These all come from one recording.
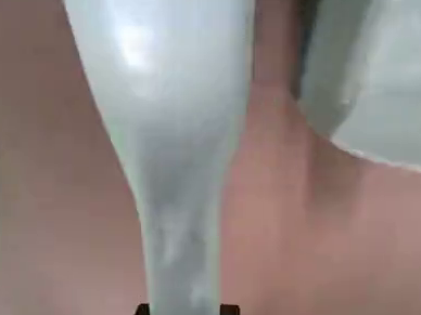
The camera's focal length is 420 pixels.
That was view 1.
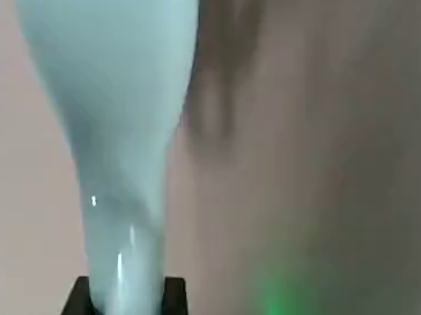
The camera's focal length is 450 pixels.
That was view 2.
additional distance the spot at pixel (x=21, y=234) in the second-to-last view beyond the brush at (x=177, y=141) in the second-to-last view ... 19.1 centimeters
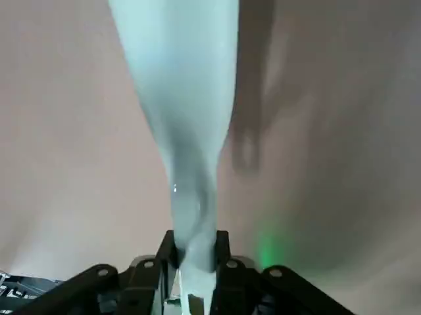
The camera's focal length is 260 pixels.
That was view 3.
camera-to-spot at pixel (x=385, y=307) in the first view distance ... 29.1 centimeters
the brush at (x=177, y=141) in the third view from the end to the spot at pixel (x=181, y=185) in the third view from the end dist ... 1.2 centimeters
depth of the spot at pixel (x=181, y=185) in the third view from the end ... 10.7 centimeters
